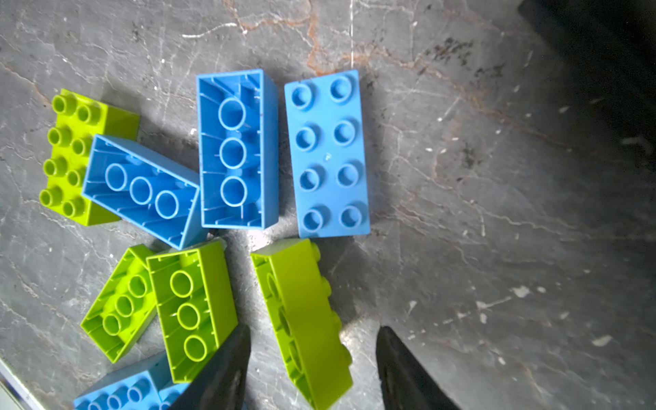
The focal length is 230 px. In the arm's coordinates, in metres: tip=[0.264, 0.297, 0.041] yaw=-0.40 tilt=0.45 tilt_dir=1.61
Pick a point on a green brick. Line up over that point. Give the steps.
Green brick: pixel (119, 316)
Where the gripper would land: (311, 335)
Offset right in the picture ≈ -0.122 m
Offset up in the picture ≈ -0.016 m (as if seen from straight overhead; perspective puts the point's pixel above the landing spot)
Picture right, in the arm's axes = (cos(yaw), sin(yaw)) = (cos(-0.40), sin(-0.40)) = (0.921, -0.389)
Picture up, in the arm's axes = (-sin(yaw), cos(yaw)) = (0.389, 0.921)
Move = offset right * picture right + offset up * picture up = -0.122 * (0.921, -0.389) + (-0.016) * (0.389, 0.921) = (-0.119, 0.033) m
Goal = tip + move = (0.264, 0.297) + (-0.119, 0.033) = (0.145, 0.330) m
Length of the move = sqrt((-0.119)^2 + 0.033^2) = 0.123 m
Lined up before the move (within 0.02 m)? 0.123 >= 0.02, so no
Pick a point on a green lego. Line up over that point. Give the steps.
Green lego: pixel (85, 117)
Where the gripper would land: (311, 335)
Offset right in the picture ≈ -0.122 m
Offset up in the picture ≈ 0.092 m
Picture right, in the arm's axes = (cos(yaw), sin(yaw)) = (cos(-0.40), sin(-0.40)) = (0.921, -0.389)
Picture up, in the arm's axes = (-sin(yaw), cos(yaw)) = (0.389, 0.921)
Move = offset right * picture right + offset up * picture up = -0.122 * (0.921, -0.389) + 0.092 * (0.389, 0.921) = (-0.077, 0.132) m
Goal = tip + move = (0.264, 0.297) + (-0.077, 0.132) = (0.187, 0.429) m
Length of the move = sqrt((-0.077)^2 + 0.132^2) = 0.153 m
Lined up before the move (within 0.02 m)? 0.153 >= 0.02, so no
